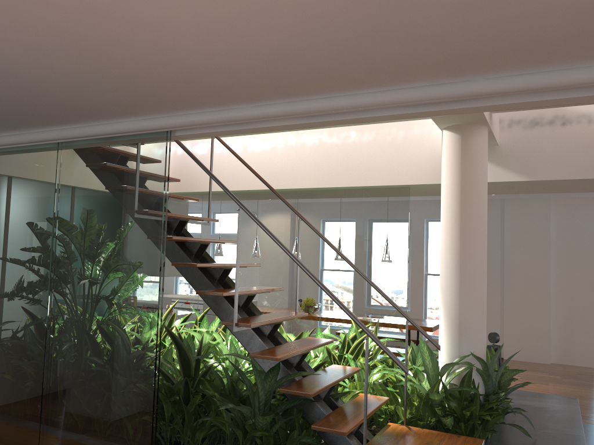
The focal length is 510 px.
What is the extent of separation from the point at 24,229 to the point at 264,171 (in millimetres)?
2498

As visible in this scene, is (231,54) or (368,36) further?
(231,54)

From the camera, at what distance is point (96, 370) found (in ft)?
10.2

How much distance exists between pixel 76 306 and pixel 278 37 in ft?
7.41

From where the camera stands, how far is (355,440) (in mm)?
2920

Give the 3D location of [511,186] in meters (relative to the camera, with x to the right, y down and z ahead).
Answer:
(1.93, -0.32, 4.62)

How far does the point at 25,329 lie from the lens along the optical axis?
342 centimetres

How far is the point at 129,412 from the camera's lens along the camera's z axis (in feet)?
9.73

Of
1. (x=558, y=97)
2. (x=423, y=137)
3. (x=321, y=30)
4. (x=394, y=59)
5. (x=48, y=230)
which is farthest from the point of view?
(x=423, y=137)

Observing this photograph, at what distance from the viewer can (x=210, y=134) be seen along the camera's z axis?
118 inches

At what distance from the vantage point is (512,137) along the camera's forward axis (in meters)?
4.33

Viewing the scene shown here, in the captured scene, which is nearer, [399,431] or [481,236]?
[399,431]

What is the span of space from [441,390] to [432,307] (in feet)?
19.6

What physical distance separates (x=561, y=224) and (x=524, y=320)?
1.68m

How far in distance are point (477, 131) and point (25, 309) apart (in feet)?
11.0

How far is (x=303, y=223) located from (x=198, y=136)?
2412 mm

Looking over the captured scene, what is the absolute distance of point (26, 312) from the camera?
11.2 ft

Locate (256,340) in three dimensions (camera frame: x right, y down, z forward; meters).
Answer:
(-0.25, 0.74, 3.20)

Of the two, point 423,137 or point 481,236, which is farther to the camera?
point 423,137

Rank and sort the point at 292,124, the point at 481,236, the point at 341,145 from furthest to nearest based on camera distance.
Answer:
the point at 341,145 > the point at 481,236 > the point at 292,124

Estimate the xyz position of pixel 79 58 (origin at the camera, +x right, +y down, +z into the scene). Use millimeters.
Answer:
(-878, -660, 2073)

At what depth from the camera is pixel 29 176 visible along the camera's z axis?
3511 millimetres

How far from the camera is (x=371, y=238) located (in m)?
4.97
